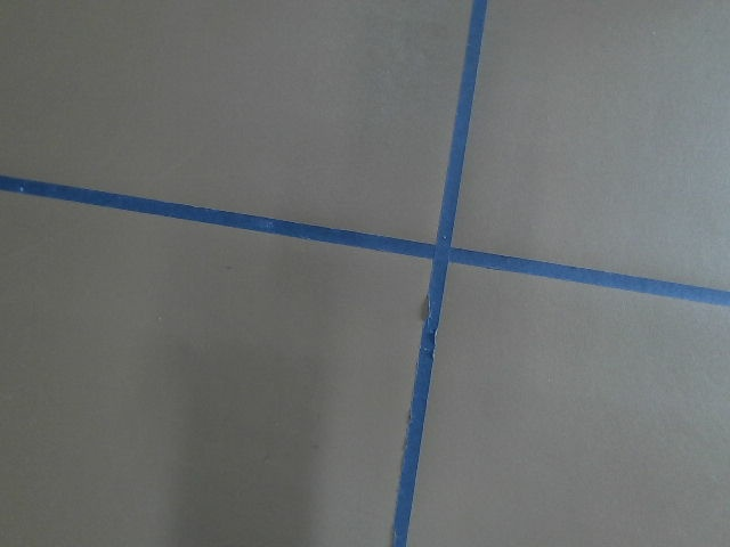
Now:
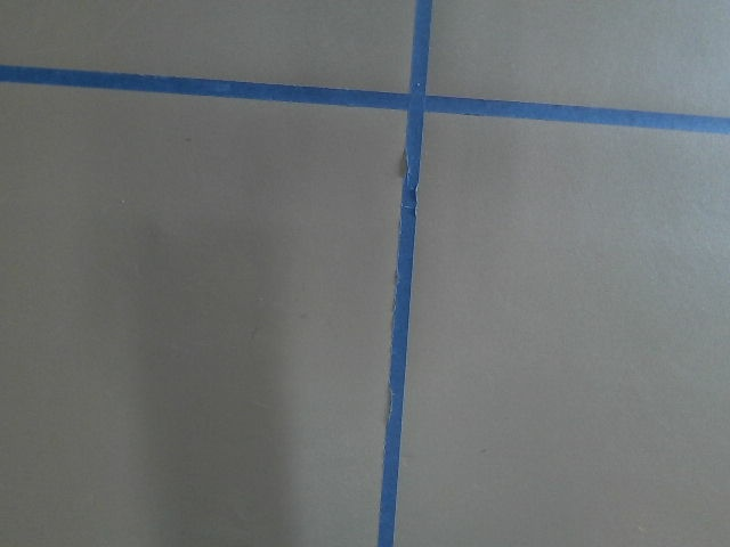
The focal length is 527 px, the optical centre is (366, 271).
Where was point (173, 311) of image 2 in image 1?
[191, 429]
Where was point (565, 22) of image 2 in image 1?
[583, 193]
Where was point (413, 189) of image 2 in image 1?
[432, 333]
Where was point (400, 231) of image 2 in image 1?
[417, 372]
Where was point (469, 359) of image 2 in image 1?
[475, 507]
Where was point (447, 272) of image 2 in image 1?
[459, 416]
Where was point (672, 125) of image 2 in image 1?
[682, 295]
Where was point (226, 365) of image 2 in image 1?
[234, 488]
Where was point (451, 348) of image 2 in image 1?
[458, 493]
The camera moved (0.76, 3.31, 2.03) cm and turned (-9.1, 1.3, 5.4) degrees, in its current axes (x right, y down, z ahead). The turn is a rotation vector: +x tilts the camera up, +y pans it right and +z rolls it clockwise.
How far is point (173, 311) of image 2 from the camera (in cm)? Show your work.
Match in image 1: (191, 429)
Lens distortion: small
With the camera's turn undone = (191, 429) rotated by (9.1, -1.3, -5.4) degrees = (196, 358)
Parallax in y = 358 - 311 = 47 px
Pixels from centre = 358 - 271 = 87 px
Depth = (focal length * move down - pixels from centre * move ahead) / parallax = (527 * 3.31 - 87 * 2.03) / 47 = (1744.37 - 176.61) / 47 = 1567.76 / 47 = 33.4 cm
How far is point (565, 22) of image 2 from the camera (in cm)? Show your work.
Match in image 1: (583, 193)
Lens distortion: small
With the camera's turn undone = (583, 193) rotated by (9.1, -1.3, -5.4) degrees = (565, 85)
Parallax in y = 85 - 22 = 63 px
Pixels from centre = 85 - 271 = -186 px
Depth = (focal length * move down - pixels from centre * move ahead) / parallax = (527 * 3.31 - (-186) * 2.03) / 63 = (1744.37 - (-377.58)) / 63 = 2121.95 / 63 = 33.7 cm
